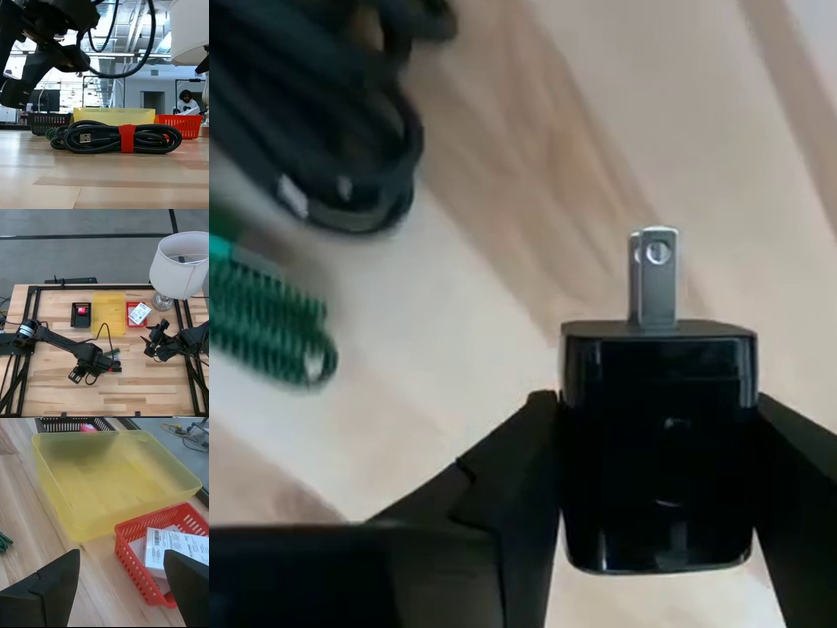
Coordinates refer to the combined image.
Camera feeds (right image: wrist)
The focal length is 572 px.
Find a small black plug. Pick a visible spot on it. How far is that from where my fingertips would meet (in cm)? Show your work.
Where the fingertips would meet: pixel (659, 421), depth ≈ 11.0 cm
Small black plug: pixel (660, 439), depth ≈ 8.7 cm
Forward = object depth − fingertip depth = 8.7 − 11.0 = -2.3 cm
Right of the fingertips ≈ -0.2 cm
Down from the fingertips ≈ -0.1 cm
Distance = √(forward² + right² + down²) = √((-2.3)² + (-0.2)² + (-0.1)²) = 2.3 cm
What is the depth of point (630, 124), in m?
0.148
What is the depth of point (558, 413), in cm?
9.5
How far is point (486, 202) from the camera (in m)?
0.149
